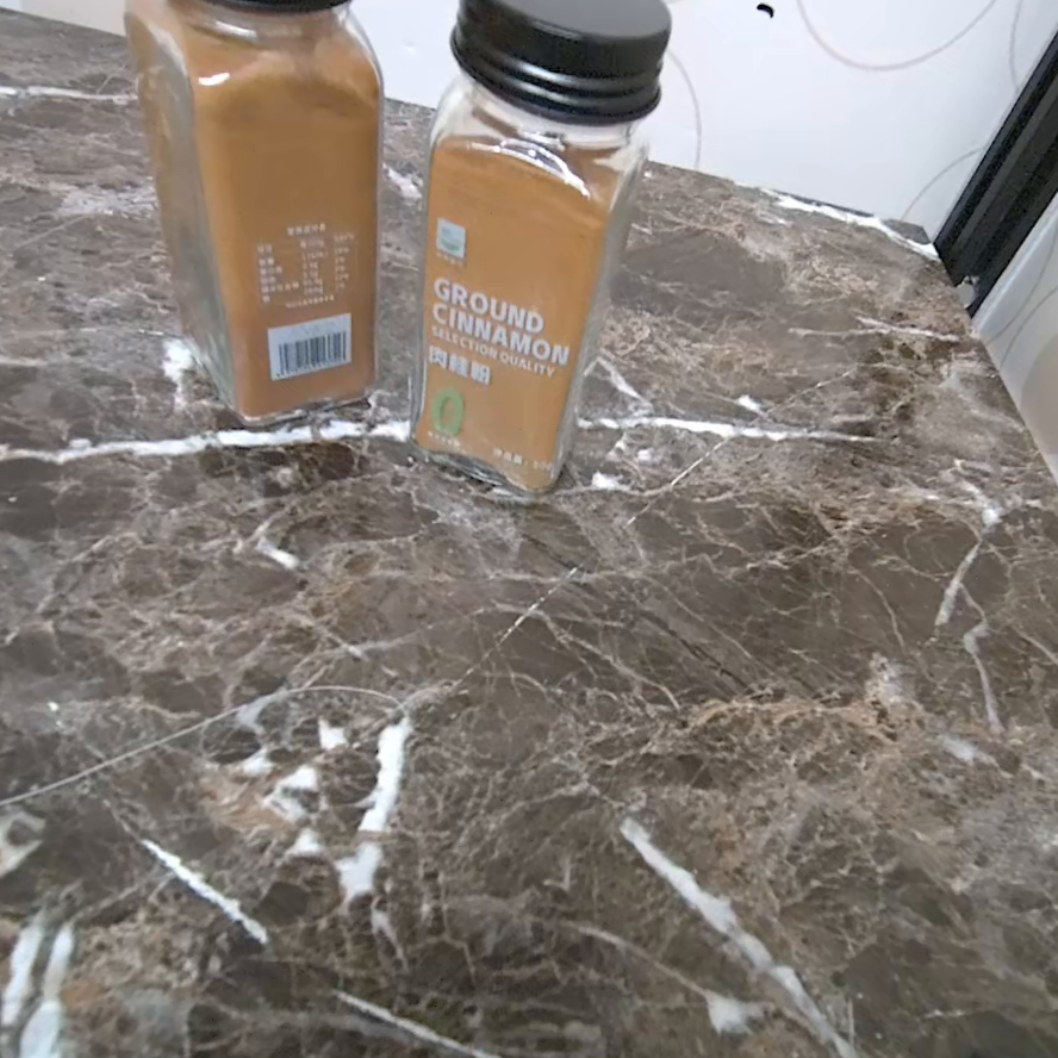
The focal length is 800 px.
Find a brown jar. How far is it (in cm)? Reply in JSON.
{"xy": [560, 33], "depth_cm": 14.5}
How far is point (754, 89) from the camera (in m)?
0.382
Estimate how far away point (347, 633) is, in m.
0.190
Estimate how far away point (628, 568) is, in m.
0.223
